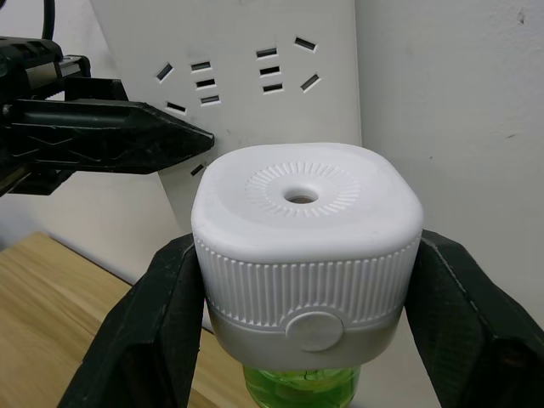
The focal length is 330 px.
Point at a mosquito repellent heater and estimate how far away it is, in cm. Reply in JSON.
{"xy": [306, 246], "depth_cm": 6.8}
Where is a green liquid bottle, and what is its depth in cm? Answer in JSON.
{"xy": [302, 387], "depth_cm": 9.4}
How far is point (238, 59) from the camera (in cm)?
12.3
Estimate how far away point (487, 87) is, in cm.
14.8
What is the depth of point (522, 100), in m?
0.144
